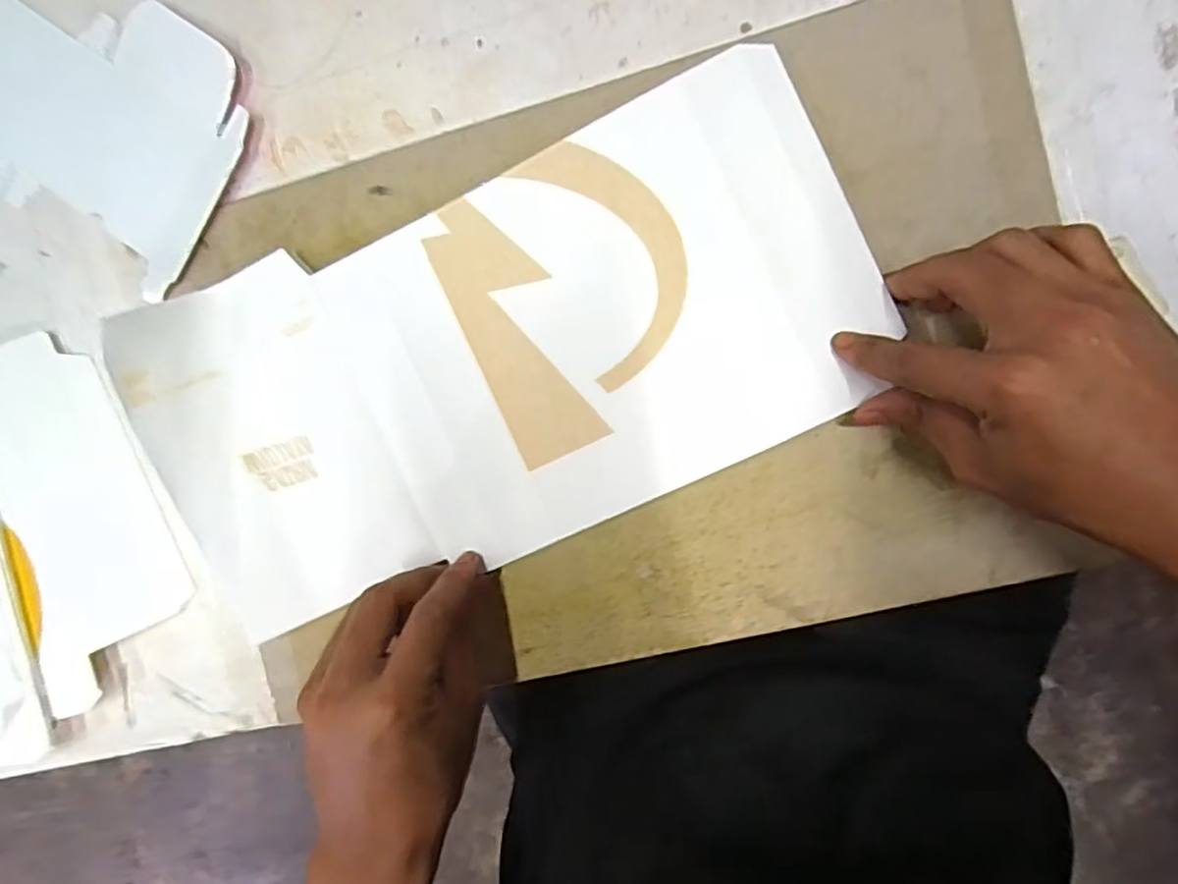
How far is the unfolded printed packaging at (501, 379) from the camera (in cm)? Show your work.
Edge pixels: (172, 496), (850, 202)
Physical size ≈ 36.8 cm
Apparent size = √((850 - 172)² + (496 - 202)²) = 739 px
Focal length ≈ 640 px
Distance from the camera = focal length · physical size / apparent size = 640 · 36.8 / 739 = 31.9 cm
